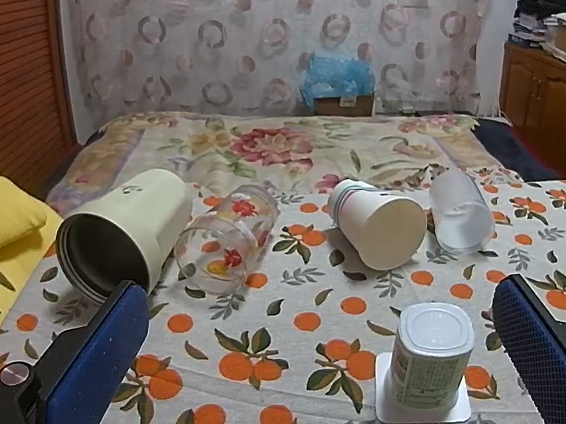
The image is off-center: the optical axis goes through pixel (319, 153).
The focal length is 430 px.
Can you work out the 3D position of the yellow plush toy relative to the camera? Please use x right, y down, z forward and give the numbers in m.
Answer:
(-0.465, 0.127, 0.488)
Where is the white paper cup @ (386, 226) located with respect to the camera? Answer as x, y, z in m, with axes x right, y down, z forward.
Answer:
(0.055, 0.056, 0.365)
